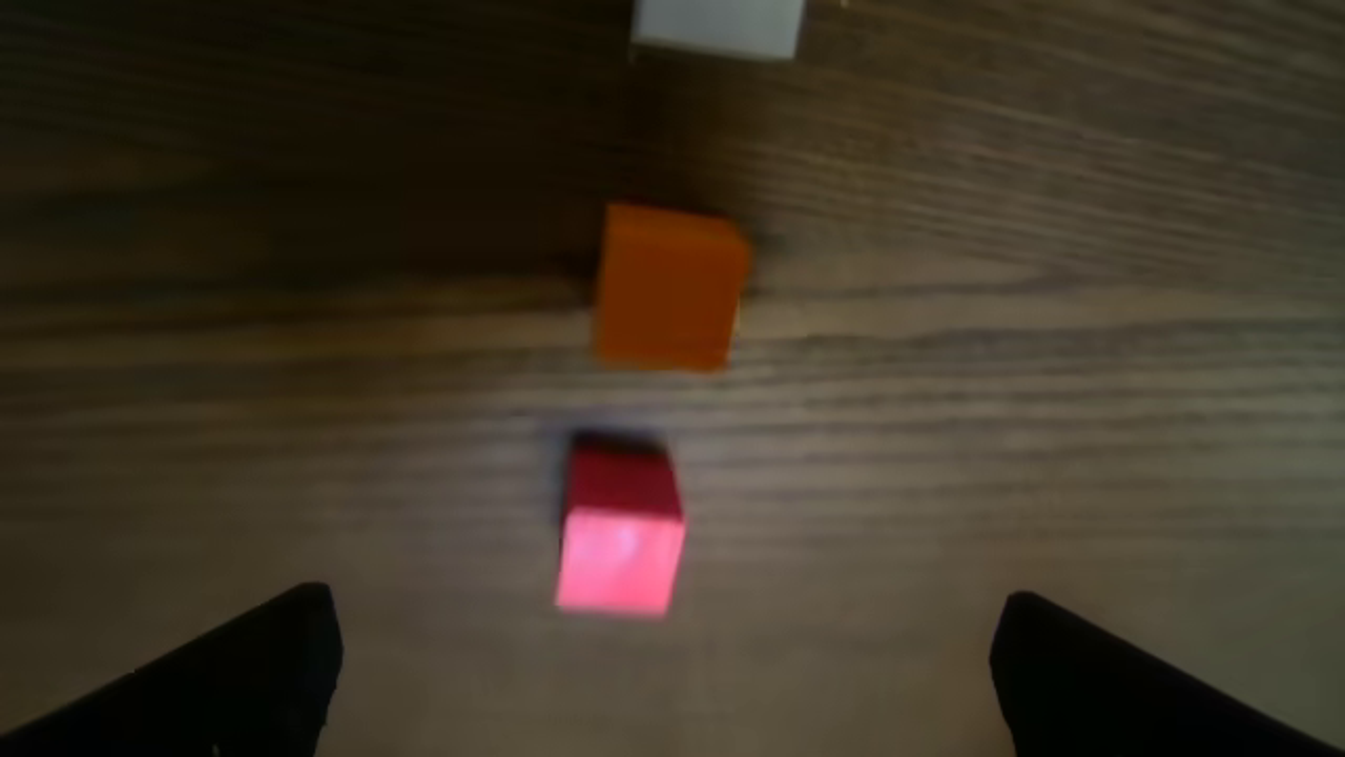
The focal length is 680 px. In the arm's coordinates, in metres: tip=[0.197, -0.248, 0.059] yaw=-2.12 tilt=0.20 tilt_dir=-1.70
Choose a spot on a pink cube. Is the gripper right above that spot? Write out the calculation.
Pink cube: at (621, 551)
Spot straight below the gripper: (624, 418)
Error right in the picture ≈ -0.002 m
Error up in the picture ≈ -0.019 m
Picture right, in the arm's axes = (cos(yaw), sin(yaw)) = (cos(-2.12), sin(-2.12)) = (-0.522, -0.853)
Picture up, in the arm's axes = (-sin(yaw), cos(yaw)) = (0.853, -0.522)
Move = error right · picture right + error up · picture up = -0.002 · (-0.522, -0.853) + (-0.019) · (0.853, -0.522) = (-0.015, 0.012) m
Target = tip + move = (0.197, -0.248) + (-0.015, 0.012) = (0.182, -0.236) m
Length of the move = √((-0.015)² + 0.012²) = 0.019 m
Lined up (within 0.02 m)? 0.019 < 0.02, so yes
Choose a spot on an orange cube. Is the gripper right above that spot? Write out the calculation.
Orange cube: at (671, 284)
Spot straight below the gripper: (624, 418)
Error right in the picture ≈ 0.008 m
Error up in the picture ≈ 0.039 m
Picture right, in the arm's axes = (cos(yaw), sin(yaw)) = (cos(-2.12), sin(-2.12)) = (-0.522, -0.853)
Picture up, in the arm's axes = (-sin(yaw), cos(yaw)) = (0.853, -0.522)
Move = error right · picture right + error up · picture up = 0.008 · (-0.522, -0.853) + 0.039 · (0.853, -0.522) = (0.029, -0.027) m
Target = tip + move = (0.197, -0.248) + (0.029, -0.027) = (0.226, -0.275) m
Length of the move = √(0.029² + (-0.027)²) = 0.040 m
Lined up (within 0.02 m)? 0.040 ≥ 0.02, so no
